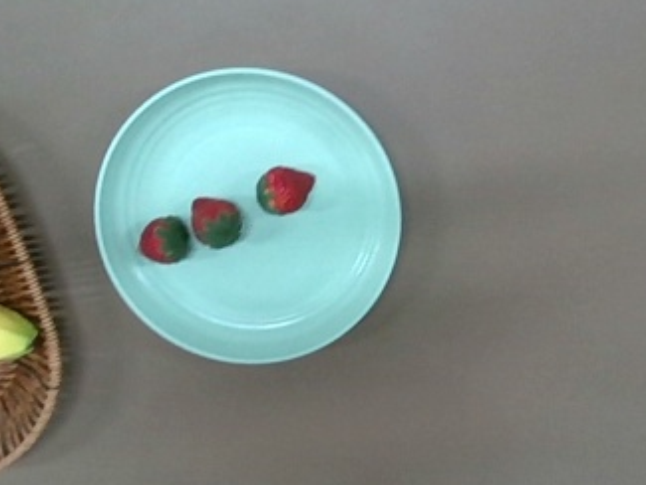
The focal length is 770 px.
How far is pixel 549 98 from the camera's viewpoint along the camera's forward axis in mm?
497

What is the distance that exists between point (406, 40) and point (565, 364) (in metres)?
0.254

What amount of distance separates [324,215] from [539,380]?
19.7 cm

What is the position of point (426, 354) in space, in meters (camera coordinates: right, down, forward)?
(0.074, 0.080, 0.547)

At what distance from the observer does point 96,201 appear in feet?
1.639

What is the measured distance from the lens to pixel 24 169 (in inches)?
20.53

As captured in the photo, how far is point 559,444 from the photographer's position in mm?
562

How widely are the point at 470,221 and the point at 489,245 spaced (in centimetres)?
2.2

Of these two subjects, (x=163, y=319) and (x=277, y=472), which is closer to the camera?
(x=163, y=319)

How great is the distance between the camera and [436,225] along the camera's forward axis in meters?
0.522

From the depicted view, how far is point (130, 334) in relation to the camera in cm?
54.9

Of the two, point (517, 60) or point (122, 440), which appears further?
point (122, 440)

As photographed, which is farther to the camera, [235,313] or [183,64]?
[235,313]

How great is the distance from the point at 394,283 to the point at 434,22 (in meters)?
0.176

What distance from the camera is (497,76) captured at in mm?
495

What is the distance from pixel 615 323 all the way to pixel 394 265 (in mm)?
164

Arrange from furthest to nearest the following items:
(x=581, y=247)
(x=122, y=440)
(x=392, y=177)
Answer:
(x=122, y=440) > (x=581, y=247) > (x=392, y=177)

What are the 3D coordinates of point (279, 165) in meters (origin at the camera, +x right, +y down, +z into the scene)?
(-0.028, -0.050, 0.511)

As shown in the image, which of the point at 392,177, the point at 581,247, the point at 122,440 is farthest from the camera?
the point at 122,440

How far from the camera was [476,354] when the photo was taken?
545mm

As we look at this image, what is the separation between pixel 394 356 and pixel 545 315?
11.1 cm

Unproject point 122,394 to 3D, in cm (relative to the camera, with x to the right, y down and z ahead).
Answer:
(-14.3, 10.9, 56.1)

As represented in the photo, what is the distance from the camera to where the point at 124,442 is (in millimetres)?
571
